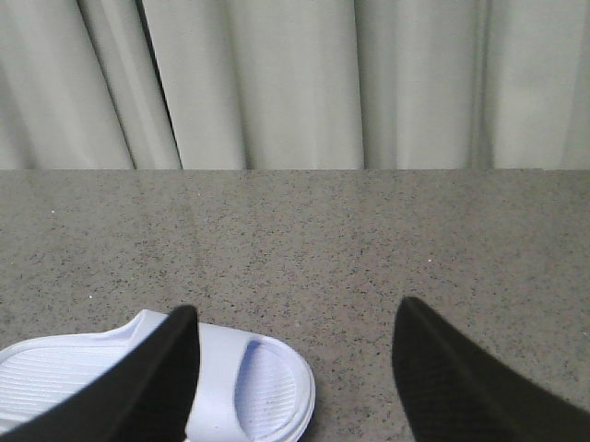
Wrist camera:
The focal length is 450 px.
the slipper @ <254, 396> forward distance from tips along the approach axis:
14.1 cm
Aim at the slipper @ <254, 396> image vertical direction:
down
the slipper @ <254, 396> left-right offset relative to the gripper:
2.8 cm left
